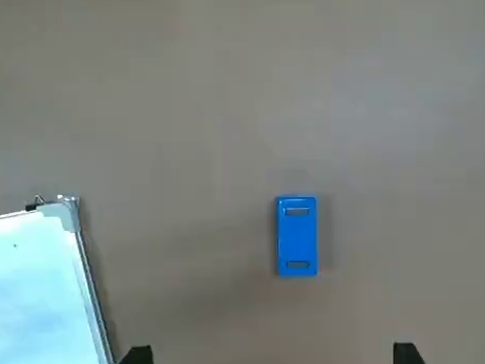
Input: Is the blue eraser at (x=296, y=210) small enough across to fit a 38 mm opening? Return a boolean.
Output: False
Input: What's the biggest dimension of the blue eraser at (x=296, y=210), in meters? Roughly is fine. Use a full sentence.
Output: Based on the photo, the length of the blue eraser at (x=296, y=210) is estimated at 0.11 m.
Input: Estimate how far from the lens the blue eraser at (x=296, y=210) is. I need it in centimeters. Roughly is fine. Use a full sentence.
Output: The blue eraser at (x=296, y=210) has a depth from the camera of 54 cm.
